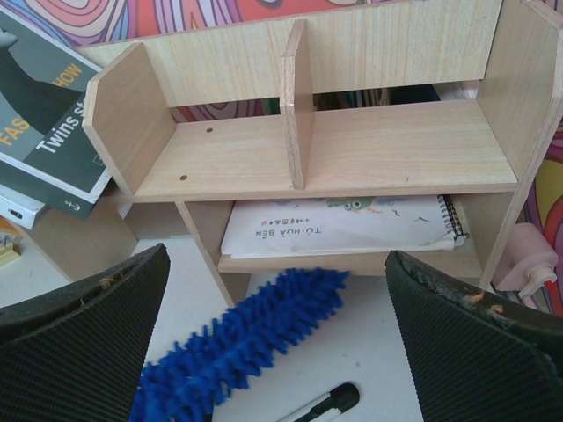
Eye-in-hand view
Does the divider at pixel column 129, row 125 appear on the right-hand side relative to the gripper? Nope
Please estimate the fingertips' distance from the fluffy blue duster. 21.6 centimetres
How far is the spiral notebook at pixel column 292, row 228 from the end effector fingertips? 30.0 centimetres
Forward distance along the gripper's pointing direction, fingertips to the divider at pixel column 129, row 125? 22.3 centimetres
